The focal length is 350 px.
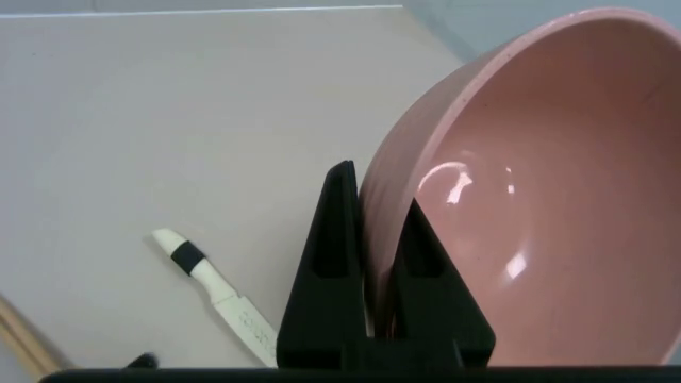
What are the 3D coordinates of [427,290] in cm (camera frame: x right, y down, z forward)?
(1.8, 1.9, 7.2)

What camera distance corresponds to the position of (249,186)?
1.232 ft

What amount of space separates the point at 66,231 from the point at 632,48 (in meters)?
0.384

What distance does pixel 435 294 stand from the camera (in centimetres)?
7.1

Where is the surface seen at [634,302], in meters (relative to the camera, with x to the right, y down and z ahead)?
(0.121, 0.043, 0.140)

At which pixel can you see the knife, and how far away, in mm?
[213, 287], 290 mm

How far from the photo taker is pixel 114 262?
0.291 meters

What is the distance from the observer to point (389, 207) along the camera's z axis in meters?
0.081

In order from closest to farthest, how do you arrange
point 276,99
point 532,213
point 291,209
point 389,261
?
1. point 389,261
2. point 532,213
3. point 291,209
4. point 276,99

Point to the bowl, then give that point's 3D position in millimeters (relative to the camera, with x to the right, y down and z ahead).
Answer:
(532, 213), at (90, 7, 161)

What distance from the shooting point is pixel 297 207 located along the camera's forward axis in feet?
1.225

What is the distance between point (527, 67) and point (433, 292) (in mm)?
92

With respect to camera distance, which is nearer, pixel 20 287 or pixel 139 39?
pixel 20 287

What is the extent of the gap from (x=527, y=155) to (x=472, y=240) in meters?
0.045

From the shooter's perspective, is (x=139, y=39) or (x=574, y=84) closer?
(x=574, y=84)

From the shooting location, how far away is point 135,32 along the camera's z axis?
48.8 cm

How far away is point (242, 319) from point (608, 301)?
0.243 meters

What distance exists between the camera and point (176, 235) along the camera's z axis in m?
0.308

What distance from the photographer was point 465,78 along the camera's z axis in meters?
0.085
